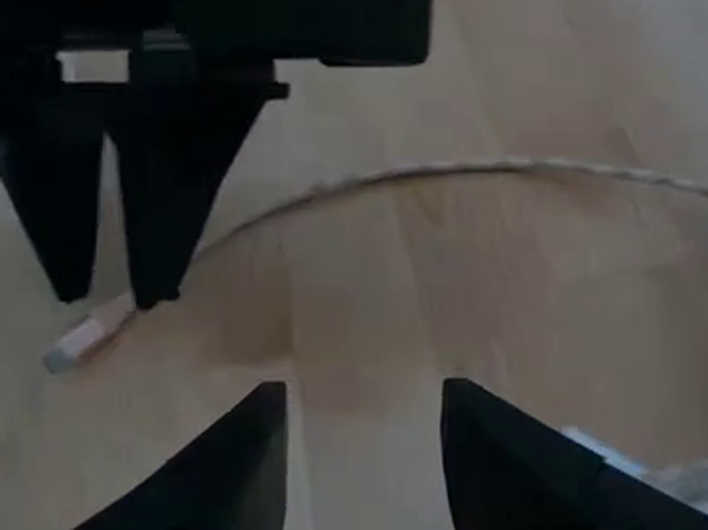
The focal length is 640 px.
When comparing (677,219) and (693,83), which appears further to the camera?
(693,83)

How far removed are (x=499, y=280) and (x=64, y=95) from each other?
0.496 feet

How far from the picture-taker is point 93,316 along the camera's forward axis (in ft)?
0.699

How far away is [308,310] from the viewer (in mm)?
210

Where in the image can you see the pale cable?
(515, 164)

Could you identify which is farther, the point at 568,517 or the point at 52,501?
the point at 52,501

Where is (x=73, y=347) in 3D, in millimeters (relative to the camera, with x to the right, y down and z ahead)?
(-95, 28, 207)

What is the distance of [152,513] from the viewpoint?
59 millimetres

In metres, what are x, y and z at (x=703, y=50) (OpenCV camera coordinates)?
(0.133, -0.082, 0.261)

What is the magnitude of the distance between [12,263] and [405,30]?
6.71 inches

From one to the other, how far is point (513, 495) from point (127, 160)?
0.129m

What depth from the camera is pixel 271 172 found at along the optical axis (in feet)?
0.800

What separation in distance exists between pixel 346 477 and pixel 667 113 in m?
0.176

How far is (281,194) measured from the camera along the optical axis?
0.781 feet

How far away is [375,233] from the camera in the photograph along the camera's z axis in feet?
0.737

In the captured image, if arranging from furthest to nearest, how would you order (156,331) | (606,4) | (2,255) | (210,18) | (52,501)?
(606,4), (2,255), (156,331), (52,501), (210,18)

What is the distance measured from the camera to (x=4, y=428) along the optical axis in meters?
0.193

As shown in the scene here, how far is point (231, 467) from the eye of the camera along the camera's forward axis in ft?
0.230
